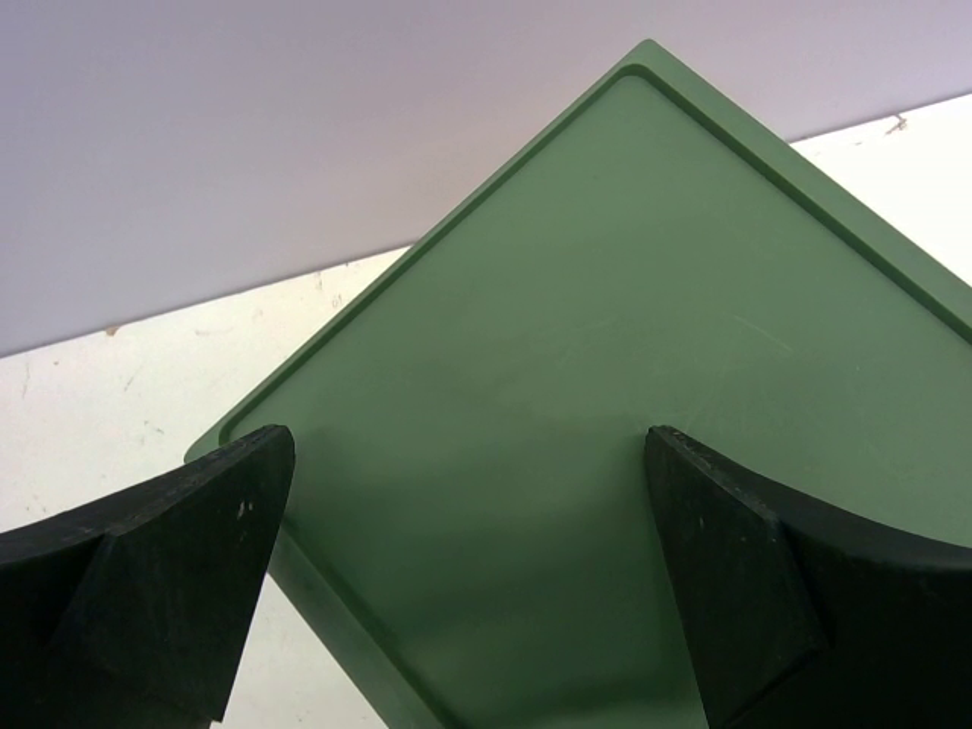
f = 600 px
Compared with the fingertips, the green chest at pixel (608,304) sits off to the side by 37mm to the right.
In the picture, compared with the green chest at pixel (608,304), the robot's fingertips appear lower.
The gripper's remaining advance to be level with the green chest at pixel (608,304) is 29mm.
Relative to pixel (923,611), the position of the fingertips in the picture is higher.
